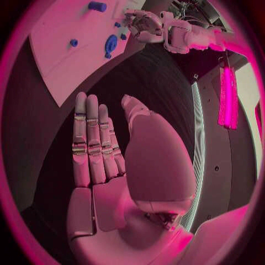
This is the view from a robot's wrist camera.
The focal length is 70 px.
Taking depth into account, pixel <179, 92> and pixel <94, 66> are 159.3 centimetres apart.
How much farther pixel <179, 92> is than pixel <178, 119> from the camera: 24.4 centimetres.
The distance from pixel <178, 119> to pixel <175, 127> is 17.8 centimetres.
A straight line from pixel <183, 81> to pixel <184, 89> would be 36.8 centimetres long.
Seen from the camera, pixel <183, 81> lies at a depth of 161.5 centimetres.
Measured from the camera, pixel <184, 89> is 146.6 centimetres away.
